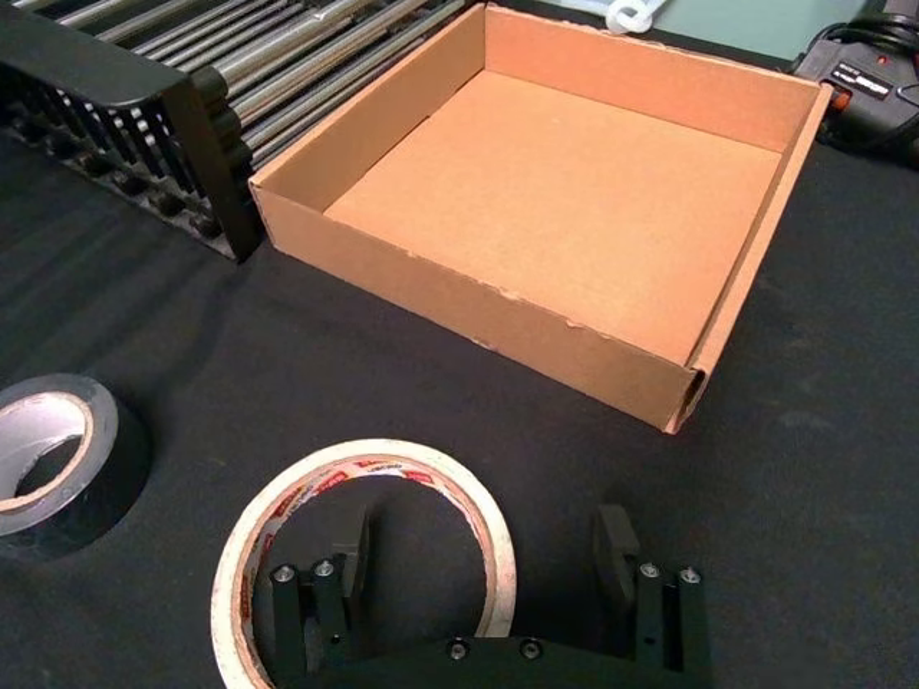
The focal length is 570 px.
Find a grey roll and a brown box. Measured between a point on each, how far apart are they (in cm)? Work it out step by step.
Grey roll: at (99, 462), depth ≈ 18.2 cm
Brown box: at (473, 307), depth ≈ 21.6 cm
Offset across the image ≈ 13.3 cm
Depth offset = 21.6 - 18.2 = 3.4 cm
Distance = √(offset across the image² + depth offset²) = √(13.3² + 3.4²) = 13.7 cm
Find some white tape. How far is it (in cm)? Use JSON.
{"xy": [430, 471], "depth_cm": 19.6}
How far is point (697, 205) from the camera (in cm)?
27.8
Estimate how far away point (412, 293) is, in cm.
23.2
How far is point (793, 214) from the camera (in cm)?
27.3
